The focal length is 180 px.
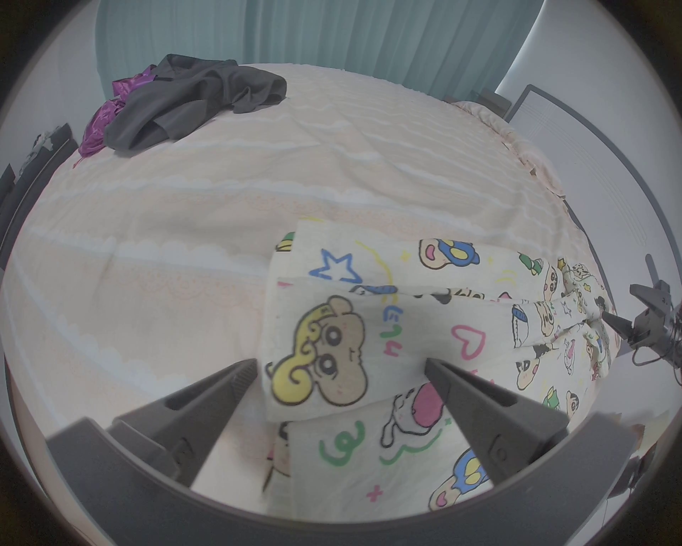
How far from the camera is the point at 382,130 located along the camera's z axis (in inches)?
9.21

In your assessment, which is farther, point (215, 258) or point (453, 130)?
point (453, 130)

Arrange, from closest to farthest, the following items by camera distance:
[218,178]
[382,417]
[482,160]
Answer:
[382,417] → [218,178] → [482,160]

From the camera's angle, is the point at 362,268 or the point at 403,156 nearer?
the point at 362,268

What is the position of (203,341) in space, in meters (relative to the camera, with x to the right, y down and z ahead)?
(-0.072, 0.036, 0.080)

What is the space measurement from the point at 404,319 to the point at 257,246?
0.10 meters

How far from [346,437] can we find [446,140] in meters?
0.47

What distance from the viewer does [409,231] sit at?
0.14 m

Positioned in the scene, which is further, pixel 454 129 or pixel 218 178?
pixel 454 129

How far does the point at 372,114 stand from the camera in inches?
10.65

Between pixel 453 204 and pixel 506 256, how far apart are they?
0.08 metres

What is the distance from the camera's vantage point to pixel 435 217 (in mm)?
155

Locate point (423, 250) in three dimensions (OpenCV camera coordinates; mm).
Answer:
(56, -15, 118)

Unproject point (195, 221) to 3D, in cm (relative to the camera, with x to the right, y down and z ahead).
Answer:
(-10.6, -3.8, 11.1)

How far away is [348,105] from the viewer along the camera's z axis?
27.6 cm

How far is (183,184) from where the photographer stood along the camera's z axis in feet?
0.41

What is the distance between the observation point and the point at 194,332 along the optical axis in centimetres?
8.0

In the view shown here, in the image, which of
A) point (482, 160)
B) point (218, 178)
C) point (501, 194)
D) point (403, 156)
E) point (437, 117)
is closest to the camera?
point (218, 178)

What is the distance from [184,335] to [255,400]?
0.170 feet

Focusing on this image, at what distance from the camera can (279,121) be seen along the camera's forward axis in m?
0.20

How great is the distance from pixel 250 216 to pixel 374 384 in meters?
0.13

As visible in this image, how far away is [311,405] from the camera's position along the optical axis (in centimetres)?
6.8

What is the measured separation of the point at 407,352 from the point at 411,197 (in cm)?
14.0
